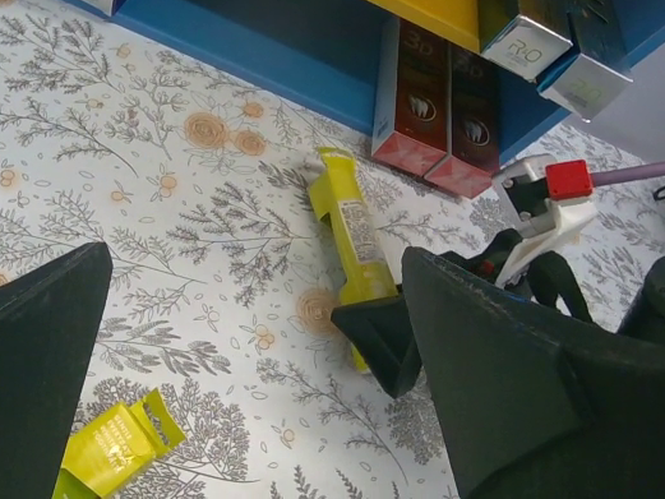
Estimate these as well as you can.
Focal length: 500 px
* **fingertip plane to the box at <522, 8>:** 24.9 cm.
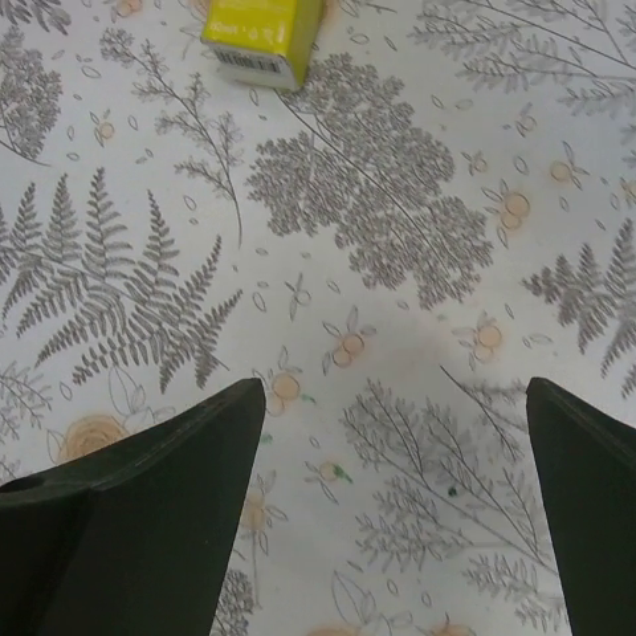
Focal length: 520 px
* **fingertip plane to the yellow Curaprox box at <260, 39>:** 14.3 cm.
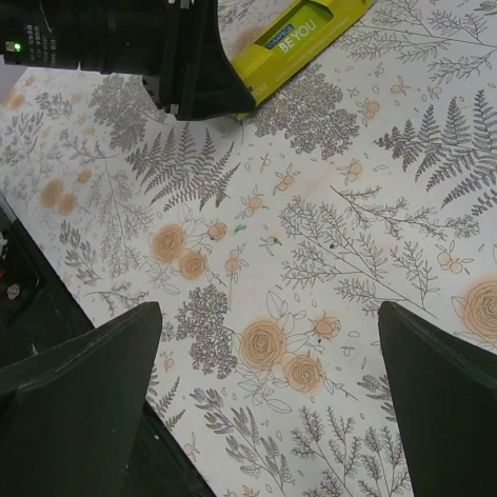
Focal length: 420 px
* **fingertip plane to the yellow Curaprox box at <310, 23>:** 33.6 cm.
